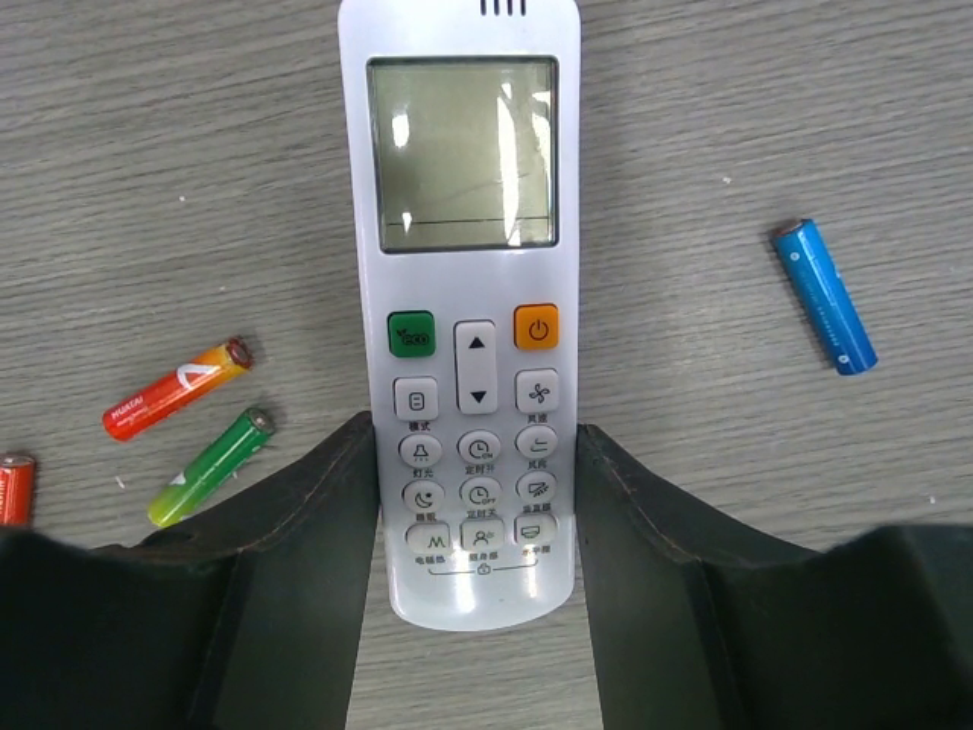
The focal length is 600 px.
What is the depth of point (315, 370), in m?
0.167
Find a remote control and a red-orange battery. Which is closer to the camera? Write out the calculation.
Remote control: at (461, 87), depth: about 11.2 cm
Red-orange battery: at (228, 361), depth: about 15.7 cm
Depths: 11.2 < 15.7
Answer: remote control
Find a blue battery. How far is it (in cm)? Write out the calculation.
Pixel: (801, 250)
Edges: (790, 225), (861, 371)
Size in the image = sqrt((861 - 790)^2 + (371 - 225)^2) = 162 px
Real size: about 4.3 cm
Distance from the camera = focal length * real size / size in the image = 600 * 4.3 / 162 = 15.9 cm
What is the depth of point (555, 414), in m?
0.132
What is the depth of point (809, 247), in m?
0.149
